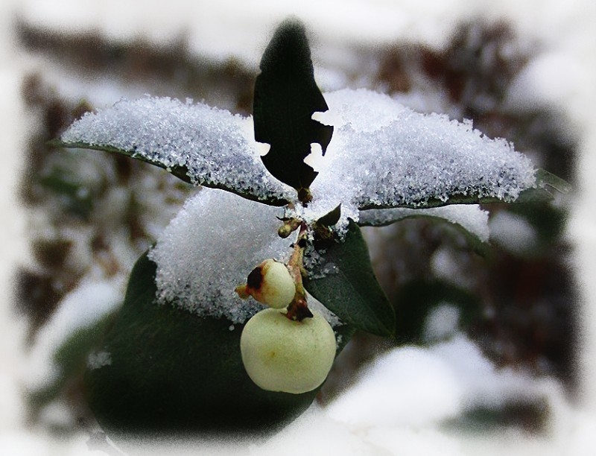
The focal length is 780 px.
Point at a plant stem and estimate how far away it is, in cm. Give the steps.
Pixel: (296, 273)
Endpoints: (298, 320), (301, 222)
Apparent span = sqrt((301 - 298)^2 + (320 - 222)^2) = 98 px
Actual span: about 1.3 cm
Distance from the camera = focal length * actual span / apparent span = 780 * 1.3 / 98 = 10.3 cm
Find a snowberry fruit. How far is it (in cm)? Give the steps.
Pixel: (287, 351)
Endpoints: (240, 344), (334, 358)
Apparent span = sqrt((334 - 240)^2 + (358 - 344)^2) = 95 px
Actual span: about 1.2 cm
Distance from the camera = focal length * actual span / apparent span = 780 * 1.2 / 95 = 9.9 cm
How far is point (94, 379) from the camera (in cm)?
12.8
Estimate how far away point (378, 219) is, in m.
0.137
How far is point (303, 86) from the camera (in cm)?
10.8
